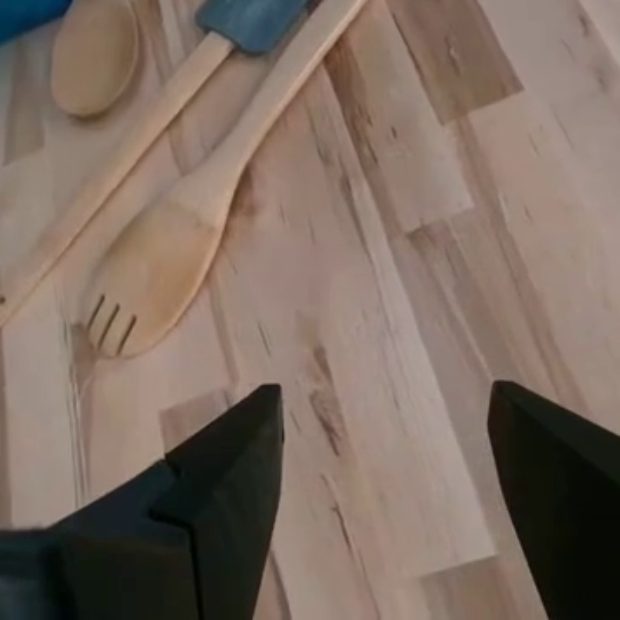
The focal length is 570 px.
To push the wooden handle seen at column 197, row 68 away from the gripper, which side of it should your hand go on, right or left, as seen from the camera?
right
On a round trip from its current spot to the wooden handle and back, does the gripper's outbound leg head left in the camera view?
yes
